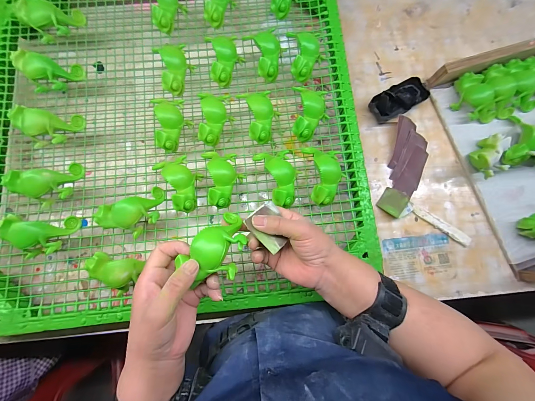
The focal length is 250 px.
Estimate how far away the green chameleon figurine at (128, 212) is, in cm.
36.6
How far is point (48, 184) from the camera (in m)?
0.34
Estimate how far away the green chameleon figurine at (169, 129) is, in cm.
39.4
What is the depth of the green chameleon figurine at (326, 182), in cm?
37.4
